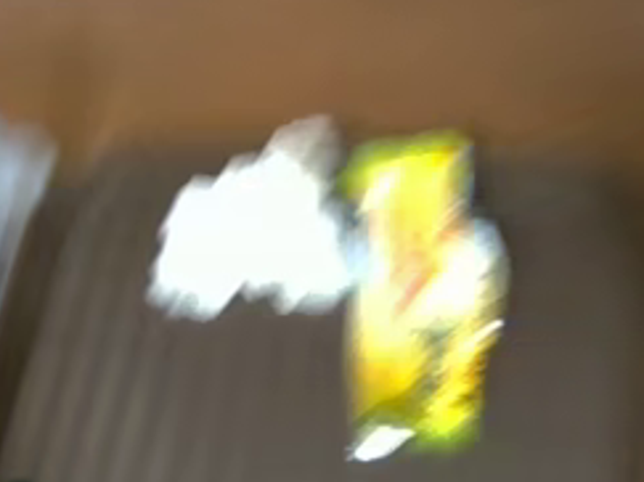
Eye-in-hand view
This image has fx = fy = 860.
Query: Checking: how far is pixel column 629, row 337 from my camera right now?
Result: It's about 34.2 cm away.
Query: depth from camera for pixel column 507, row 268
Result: I'd estimate 36.9 cm.
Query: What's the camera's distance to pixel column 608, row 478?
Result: About 32.5 cm.
